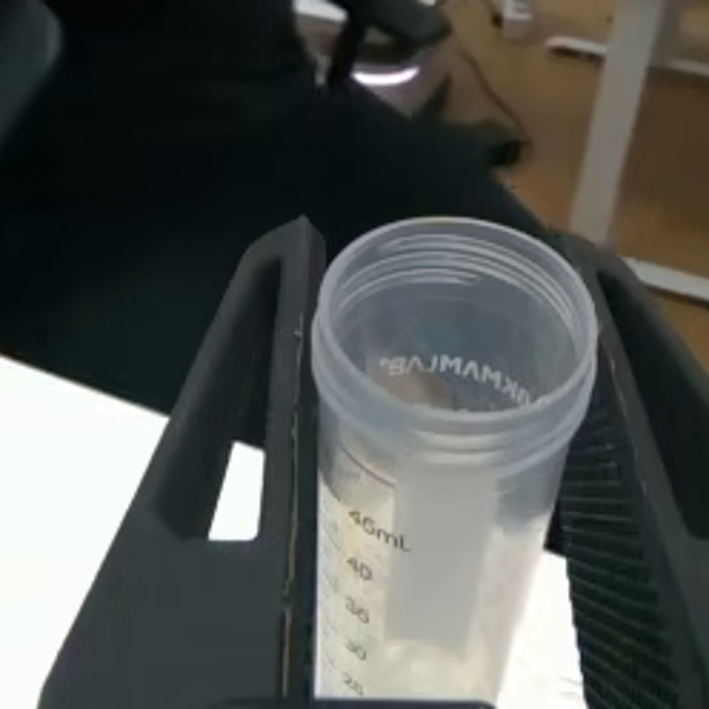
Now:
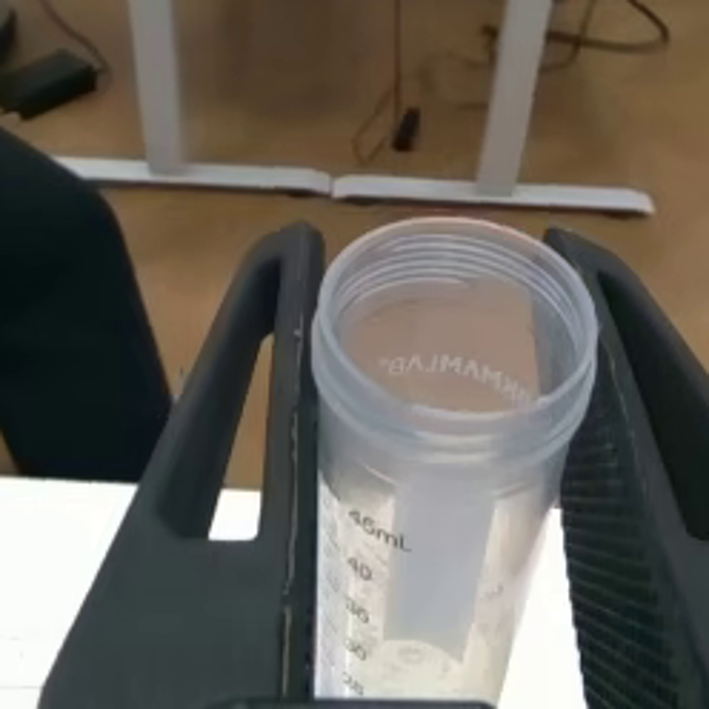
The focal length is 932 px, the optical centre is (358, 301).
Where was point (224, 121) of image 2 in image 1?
[638, 217]
